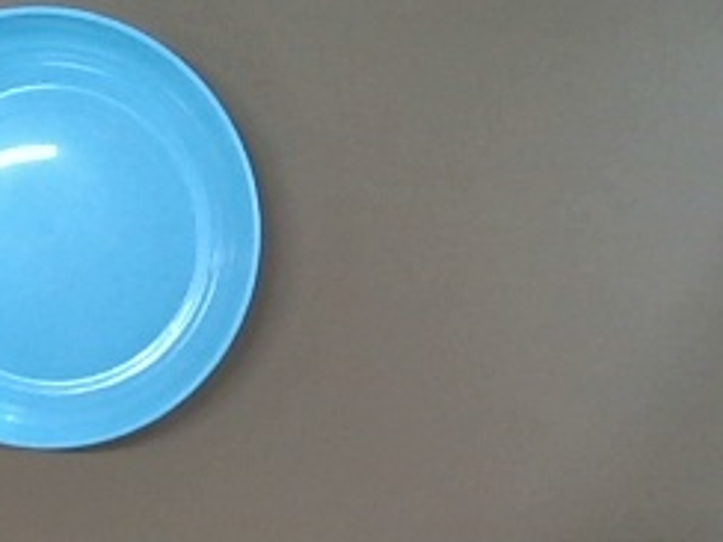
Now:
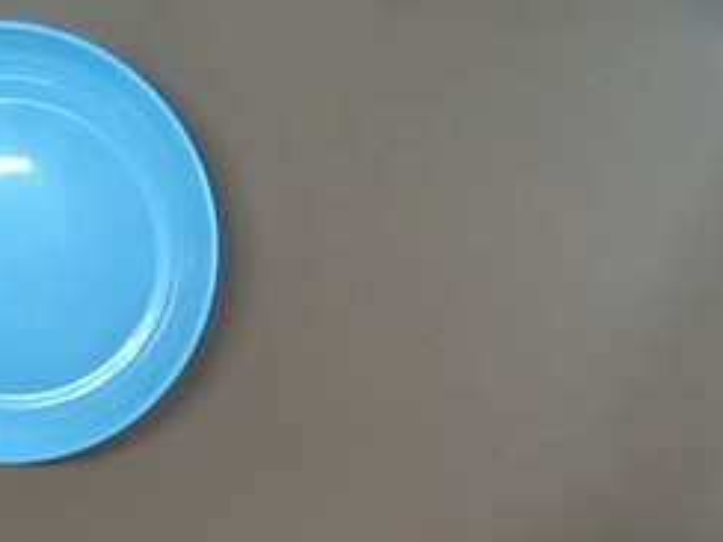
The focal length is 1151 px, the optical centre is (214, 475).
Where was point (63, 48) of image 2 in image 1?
[114, 37]
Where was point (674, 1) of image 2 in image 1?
[719, 15]
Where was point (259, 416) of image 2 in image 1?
[292, 410]
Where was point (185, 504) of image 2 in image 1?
[214, 496]
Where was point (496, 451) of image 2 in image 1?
[525, 454]
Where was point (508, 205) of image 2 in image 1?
[547, 211]
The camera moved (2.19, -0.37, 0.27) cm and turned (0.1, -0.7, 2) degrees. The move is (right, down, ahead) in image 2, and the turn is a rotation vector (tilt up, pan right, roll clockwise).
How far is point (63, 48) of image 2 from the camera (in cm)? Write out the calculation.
Same point in image 1: (114, 37)
Lens distortion: small
Without the rotation = (114, 37) rotated by (-0.1, 0.7, -2) degrees = (113, 43)
Disparity in x = 113 - 63 = 50 px
Pixels from centre = 113 - 214 = -101 px
Depth = (focal length * move right - pixels from centre * move ahead) / disparity = (1151 * 2.19 - (-101) * 0.27) / 50 = (2520.69 - (-27.27)) / 50 = 2547.96 / 50 = 51.0 cm
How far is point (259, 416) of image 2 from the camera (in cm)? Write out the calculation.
Same point in image 1: (292, 410)
Lens distortion: small
Without the rotation = (292, 410) rotated by (-0.1, 0.7, -2) degrees = (304, 409)
Disparity in x = 304 - 259 = 45 px
Pixels from centre = 304 - 214 = 90 px
Depth = (focal length * move right - pixels from centre * move ahead) / disparity = (1151 * 2.19 - 90 * 0.27) / 45 = (2520.69 - 24.3) / 45 = 2496.39 / 45 = 55.5 cm
